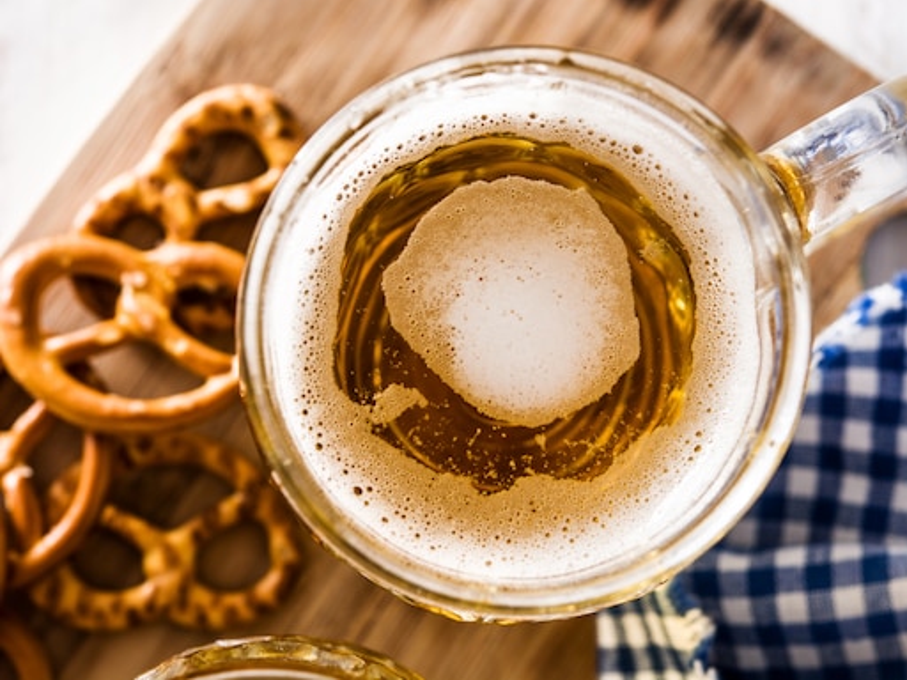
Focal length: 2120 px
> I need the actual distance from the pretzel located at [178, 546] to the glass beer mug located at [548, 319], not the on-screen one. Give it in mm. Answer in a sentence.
Going straight from the pretzel located at [178, 546] to the glass beer mug located at [548, 319] covers 116 mm.
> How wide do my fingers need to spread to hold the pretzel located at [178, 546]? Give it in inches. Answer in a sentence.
Edge to edge, the pretzel located at [178, 546] spans 2.0 in.
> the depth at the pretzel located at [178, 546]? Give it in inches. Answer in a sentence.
Along the camera's viewing axis, the pretzel located at [178, 546] is 16.6 in out.
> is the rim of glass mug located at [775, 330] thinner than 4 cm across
no
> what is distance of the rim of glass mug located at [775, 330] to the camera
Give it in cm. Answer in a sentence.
The depth of the rim of glass mug located at [775, 330] is 33.5 cm.
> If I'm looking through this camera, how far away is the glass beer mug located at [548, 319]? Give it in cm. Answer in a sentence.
In this image, the depth of the glass beer mug located at [548, 319] is roughly 34.4 cm.
